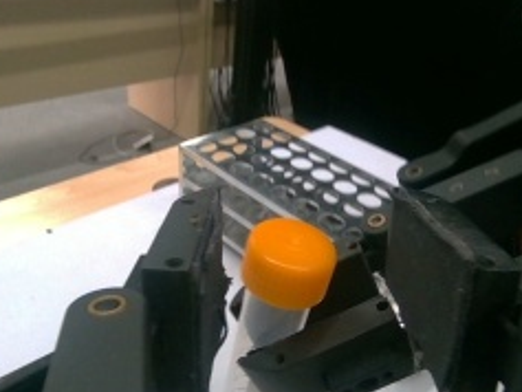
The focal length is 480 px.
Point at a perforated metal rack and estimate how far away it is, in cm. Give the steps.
Location: (283, 179)
Endpoints: (184, 190), (375, 177)
Apparent size = √((375 - 184)² + (190 - 177)²) = 191 px
Real size ≈ 16.5 cm
Depth = focal length × real size / apparent size = 480 × 16.5 / 191 = 41.5 cm
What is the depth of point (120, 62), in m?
1.613
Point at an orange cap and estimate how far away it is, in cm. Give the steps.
Location: (287, 260)
Endpoints: (273, 305), (301, 222)
Apparent size = √((301 - 273)² + (305 - 222)²) = 88 px
Real size ≈ 2.2 cm
Depth = focal length × real size / apparent size = 480 × 2.2 / 88 = 12.0 cm
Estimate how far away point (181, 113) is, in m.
1.923
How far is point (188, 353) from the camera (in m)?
0.083
